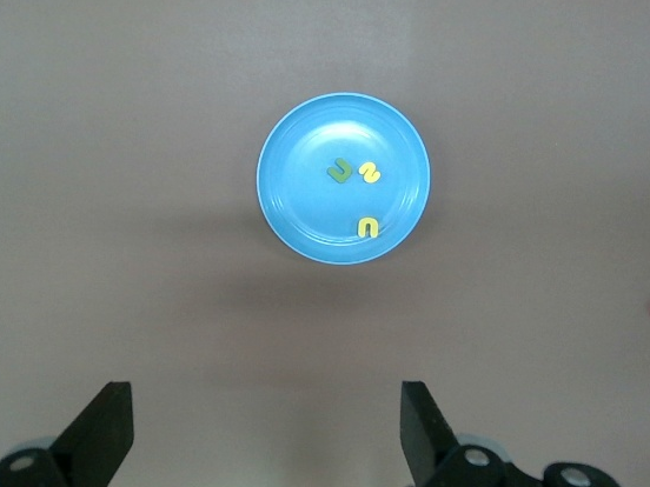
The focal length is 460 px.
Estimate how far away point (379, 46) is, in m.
0.512
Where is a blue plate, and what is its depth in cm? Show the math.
Pixel: (344, 164)
Edge pixels: (257, 178), (429, 178)
Size in the image = 429 − 257 = 172 px
Actual size ≈ 19.6 cm
Distance from the camera = focal length × actual size / size in the image = 460 × 19.6 / 172 = 52.4 cm
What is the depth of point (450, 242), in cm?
55.9
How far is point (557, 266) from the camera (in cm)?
56.3
